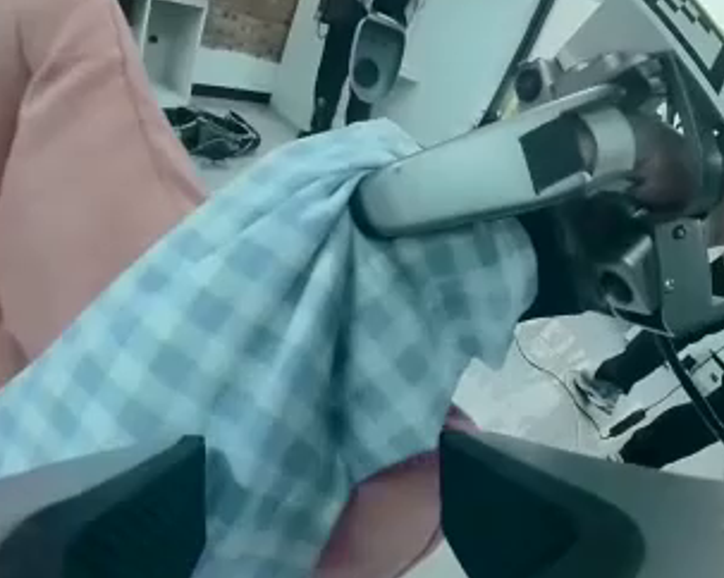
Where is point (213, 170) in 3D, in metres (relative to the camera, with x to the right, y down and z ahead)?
(-0.671, -0.539, 1.498)

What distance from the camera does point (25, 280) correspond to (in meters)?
0.187

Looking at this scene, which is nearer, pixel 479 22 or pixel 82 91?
pixel 82 91

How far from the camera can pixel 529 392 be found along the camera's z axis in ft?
4.105

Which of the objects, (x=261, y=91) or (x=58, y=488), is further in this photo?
(x=261, y=91)

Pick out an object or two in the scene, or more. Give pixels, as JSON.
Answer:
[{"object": "cloth", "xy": [261, 357]}]

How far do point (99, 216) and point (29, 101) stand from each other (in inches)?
4.97

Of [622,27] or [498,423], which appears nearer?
[622,27]

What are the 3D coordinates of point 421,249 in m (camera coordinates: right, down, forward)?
(0.021, -0.014, 0.128)

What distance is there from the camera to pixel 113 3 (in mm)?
209

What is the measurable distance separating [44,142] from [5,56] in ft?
0.331

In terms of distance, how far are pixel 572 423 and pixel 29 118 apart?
1548 millimetres

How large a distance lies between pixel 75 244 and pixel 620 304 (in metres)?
0.285

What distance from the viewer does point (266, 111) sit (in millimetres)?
2532

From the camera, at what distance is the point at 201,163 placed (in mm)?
1508

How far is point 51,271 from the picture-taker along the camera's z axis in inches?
6.68

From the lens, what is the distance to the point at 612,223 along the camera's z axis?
5.53 inches

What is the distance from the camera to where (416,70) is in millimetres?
2952
